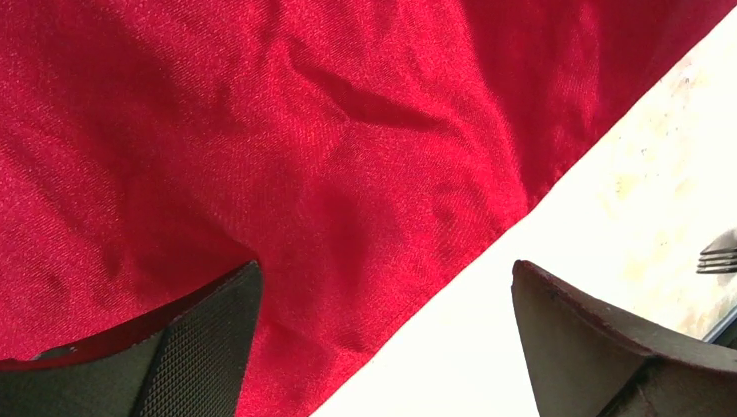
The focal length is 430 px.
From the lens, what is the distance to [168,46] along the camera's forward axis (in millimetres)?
124

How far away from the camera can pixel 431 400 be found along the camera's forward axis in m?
0.216

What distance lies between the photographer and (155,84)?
12.5 cm

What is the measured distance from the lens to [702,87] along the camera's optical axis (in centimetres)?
26.1

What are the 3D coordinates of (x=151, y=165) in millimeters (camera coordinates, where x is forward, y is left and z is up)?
(130, 64, 13)

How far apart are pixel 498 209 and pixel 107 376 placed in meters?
0.171

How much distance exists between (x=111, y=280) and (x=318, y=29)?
0.102 m

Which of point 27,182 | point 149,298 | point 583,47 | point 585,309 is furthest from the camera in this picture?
point 583,47

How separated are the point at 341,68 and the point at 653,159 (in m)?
0.212

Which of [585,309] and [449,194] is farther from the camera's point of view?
[449,194]

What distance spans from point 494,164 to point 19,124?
0.547 ft

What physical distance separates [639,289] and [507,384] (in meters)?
0.126

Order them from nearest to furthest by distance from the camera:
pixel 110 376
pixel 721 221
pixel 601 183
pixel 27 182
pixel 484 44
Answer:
pixel 110 376 < pixel 27 182 < pixel 484 44 < pixel 601 183 < pixel 721 221

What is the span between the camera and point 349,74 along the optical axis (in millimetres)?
152

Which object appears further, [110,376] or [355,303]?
[355,303]

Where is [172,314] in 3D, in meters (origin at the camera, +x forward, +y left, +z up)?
(0.097, 0.043, -0.024)

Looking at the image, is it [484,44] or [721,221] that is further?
[721,221]

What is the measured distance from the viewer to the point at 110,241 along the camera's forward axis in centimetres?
13.0

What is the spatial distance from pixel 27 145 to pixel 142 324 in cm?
6.3

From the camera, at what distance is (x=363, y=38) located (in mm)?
151

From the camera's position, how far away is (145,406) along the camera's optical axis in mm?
78

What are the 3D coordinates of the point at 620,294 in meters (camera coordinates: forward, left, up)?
(0.278, -0.168, -0.057)

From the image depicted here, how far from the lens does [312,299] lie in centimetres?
16.7
